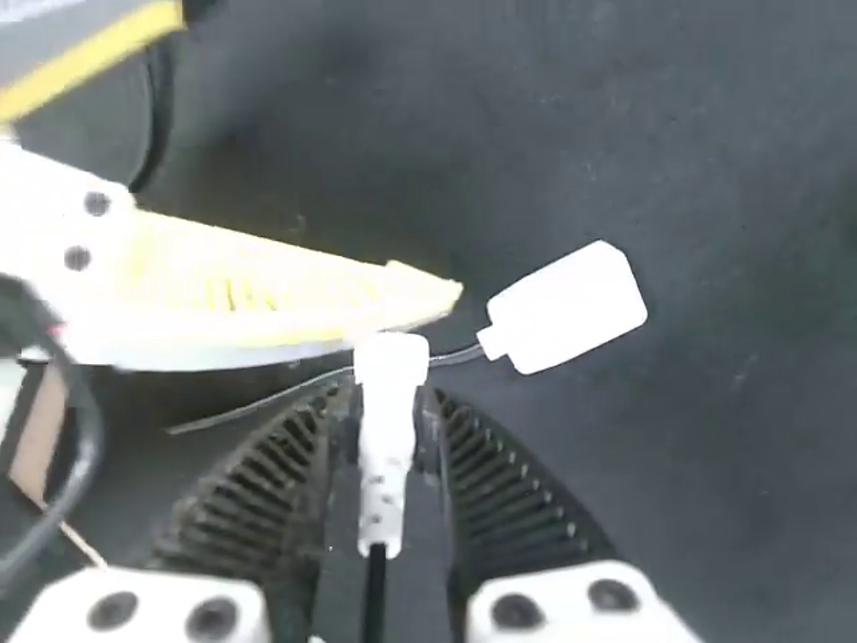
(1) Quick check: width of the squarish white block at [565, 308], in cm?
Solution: 3.3 centimetres
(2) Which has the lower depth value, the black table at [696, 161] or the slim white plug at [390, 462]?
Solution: The slim white plug
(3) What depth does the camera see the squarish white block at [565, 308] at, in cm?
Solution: 21.2 centimetres
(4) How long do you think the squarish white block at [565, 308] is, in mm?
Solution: 59 millimetres
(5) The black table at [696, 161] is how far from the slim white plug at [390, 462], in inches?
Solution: 6.3 inches
